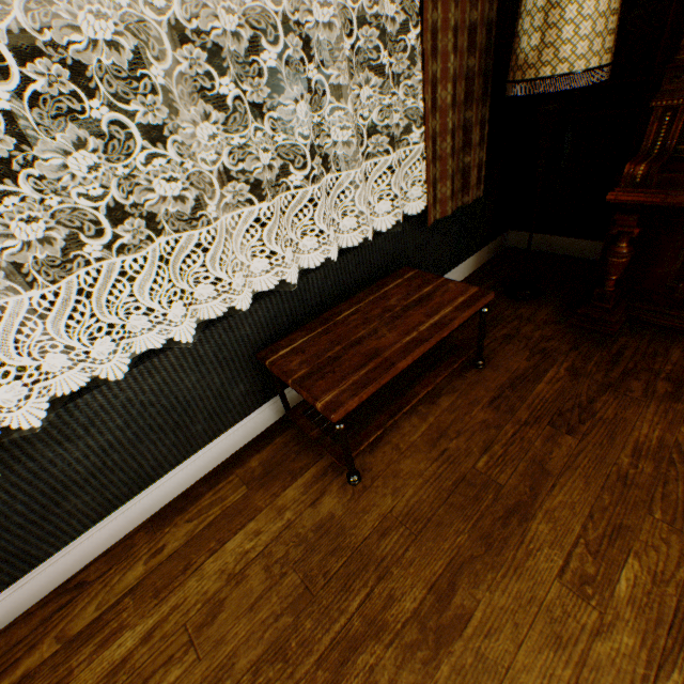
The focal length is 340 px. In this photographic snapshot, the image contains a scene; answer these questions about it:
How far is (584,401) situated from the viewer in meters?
1.88

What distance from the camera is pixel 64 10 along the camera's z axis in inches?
41.7

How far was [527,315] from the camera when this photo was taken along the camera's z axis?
2.56m

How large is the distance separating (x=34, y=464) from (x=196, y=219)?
8.39m

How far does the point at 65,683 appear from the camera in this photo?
1.28m

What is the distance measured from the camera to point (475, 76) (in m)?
2.12

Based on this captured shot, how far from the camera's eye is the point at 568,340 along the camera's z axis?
7.47ft

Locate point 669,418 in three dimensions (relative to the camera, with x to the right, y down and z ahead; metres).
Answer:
(1.64, 0.38, 1.71)

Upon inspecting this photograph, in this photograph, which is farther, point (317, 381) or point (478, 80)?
point (478, 80)

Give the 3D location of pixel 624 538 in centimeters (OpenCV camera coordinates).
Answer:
(111, 77, 134)

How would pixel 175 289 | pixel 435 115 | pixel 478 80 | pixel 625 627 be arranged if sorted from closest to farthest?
pixel 625 627
pixel 435 115
pixel 478 80
pixel 175 289

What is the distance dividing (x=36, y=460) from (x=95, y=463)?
0.21 m

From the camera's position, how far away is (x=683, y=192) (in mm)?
1595

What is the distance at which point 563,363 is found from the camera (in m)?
2.12

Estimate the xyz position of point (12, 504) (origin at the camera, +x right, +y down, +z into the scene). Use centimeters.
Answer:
(-129, 64, 134)

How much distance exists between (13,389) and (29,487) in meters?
0.43

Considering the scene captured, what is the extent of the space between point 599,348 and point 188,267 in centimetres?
251

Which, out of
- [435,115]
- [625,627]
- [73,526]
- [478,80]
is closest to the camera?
[625,627]

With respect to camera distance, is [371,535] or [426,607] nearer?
[426,607]

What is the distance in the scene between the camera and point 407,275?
2.21 metres

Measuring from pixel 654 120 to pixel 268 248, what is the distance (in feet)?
17.3

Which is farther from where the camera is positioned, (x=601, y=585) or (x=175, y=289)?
(x=175, y=289)

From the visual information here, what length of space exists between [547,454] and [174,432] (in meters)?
1.84
